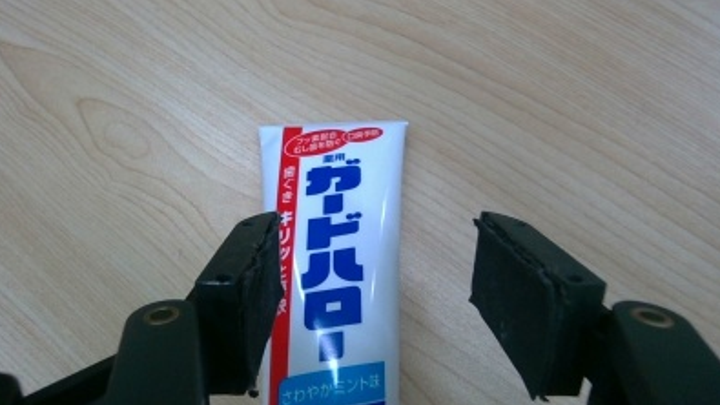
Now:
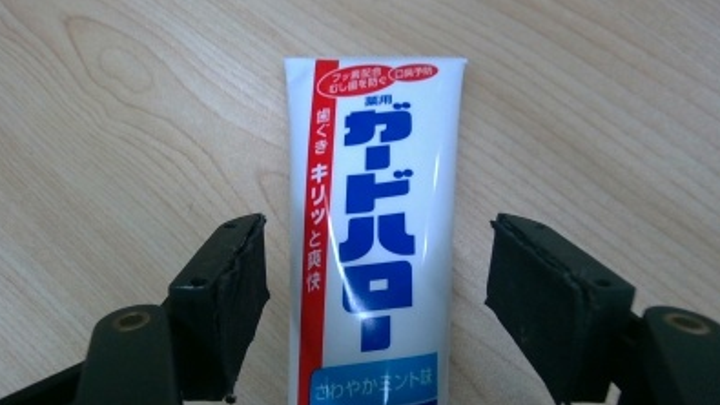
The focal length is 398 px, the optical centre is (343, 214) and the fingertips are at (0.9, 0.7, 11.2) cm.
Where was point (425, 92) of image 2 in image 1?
[372, 149]
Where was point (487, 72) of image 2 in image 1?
[428, 131]
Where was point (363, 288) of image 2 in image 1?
[320, 310]
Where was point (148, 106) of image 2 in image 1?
[145, 169]
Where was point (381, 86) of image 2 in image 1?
[336, 147]
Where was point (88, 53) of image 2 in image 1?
[95, 128]
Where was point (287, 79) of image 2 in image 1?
[261, 143]
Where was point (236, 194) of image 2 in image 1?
[219, 239]
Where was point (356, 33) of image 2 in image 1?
[318, 104]
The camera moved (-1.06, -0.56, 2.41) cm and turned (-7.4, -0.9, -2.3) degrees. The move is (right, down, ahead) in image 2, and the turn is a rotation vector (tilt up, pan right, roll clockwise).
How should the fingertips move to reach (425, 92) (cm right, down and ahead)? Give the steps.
In image 1: (372, 149)
Lens distortion: small
Without the rotation = (372, 149) rotated by (7.4, 0.9, 2.3) degrees = (383, 96)
Disparity in x = 383 − 425 = -42 px
Pixels from centre = 383 − 343 = 40 px
Depth = (focal length × move right − pixels from centre × move ahead) ÷ disparity = (398 × (-1.06) − 40 × 2.41) ÷ (-42) = (-421.88 − 96.4) ÷ (-42) = -518.28 ÷ (-42) = 12.3 cm
Right of the camera = (x − centre x) × depth ÷ focal length = (425 − 343) × 12.3 ÷ 398 = 2.5 cm
Down from the camera = (y − centre y) × depth ÷ focal length = (92 − 214) × 12.3 ÷ 398 = -3.8 cm
From the fingertips = (right, down, depth) − fingertips = (2.5, -3.8, 12.3) − (0.9, 0.7, 11.2) = (1.6, -4.5, 1.1) cm
Would the fingertips close on that exact spot? no
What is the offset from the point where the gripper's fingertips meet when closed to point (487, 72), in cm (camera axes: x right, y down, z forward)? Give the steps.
In image 1: (428, 131)
Lens distortion: small
Without the rotation = (428, 131) rotated by (7.4, 0.9, 2.3) degrees = (442, 79)
Disparity in x = 442 − 487 = -45 px
Pixels from centre = 442 − 343 = 99 px
Depth = (focal length × move right − pixels from centre × move ahead) ÷ disparity = (398 × (-1.06) − 99 × 2.41) ÷ (-45) = (-421.88 − 238.59) ÷ (-45) = -660.47 ÷ (-45) = 14.7 cm
Right of the camera = (x − centre x) × depth ÷ focal length = (487 − 343) × 14.7 ÷ 398 = 5.3 cm
Down from the camera = (y − centre y) × depth ÷ focal length = (72 − 214) × 14.7 ÷ 398 = -5.2 cm
From the fingertips = (right, down, depth) − fingertips = (5.3, -5.2, 14.7) − (0.9, 0.7, 11.2) = (4.4, -5.9, 3.5) cm
Would the fingertips close on that exact spot? no
